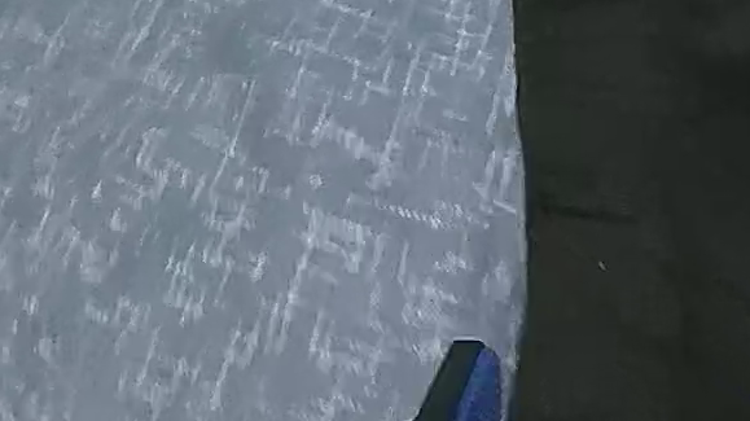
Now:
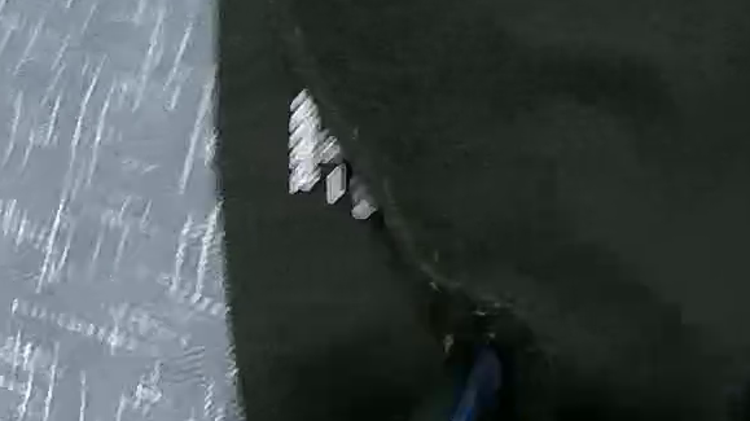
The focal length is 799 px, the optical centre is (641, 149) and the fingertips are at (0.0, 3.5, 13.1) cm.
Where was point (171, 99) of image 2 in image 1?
[479, 72]
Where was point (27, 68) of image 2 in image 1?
[361, 40]
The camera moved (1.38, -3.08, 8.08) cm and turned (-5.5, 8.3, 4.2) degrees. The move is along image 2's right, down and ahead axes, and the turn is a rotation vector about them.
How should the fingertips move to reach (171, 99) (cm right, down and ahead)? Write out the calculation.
Match in image 1: (479, 72)
Lens distortion: too large to triangulate
Depth ≈ 14.9 cm
Right of the camera ≈ -10.0 cm
Down from the camera ≈ -1.1 cm
Offset = (right, down, depth) − fingertips = (-10.0, -1.1, 14.9) − (0.0, 3.5, 13.1) = (-10.0, -4.6, 1.8) cm
If I closed now, would that point be between the fingertips? no
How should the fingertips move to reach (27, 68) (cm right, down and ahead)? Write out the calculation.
Match in image 1: (361, 40)
Lens distortion: too large to triangulate
Depth ≈ 14.1 cm
Right of the camera ≈ -13.9 cm
Down from the camera ≈ -1.8 cm
Offset = (right, down, depth) − fingertips = (-13.9, -1.8, 14.1) − (0.0, 3.5, 13.1) = (-13.9, -5.3, 1.0) cm
If I closed now, would that point be between the fingertips? no
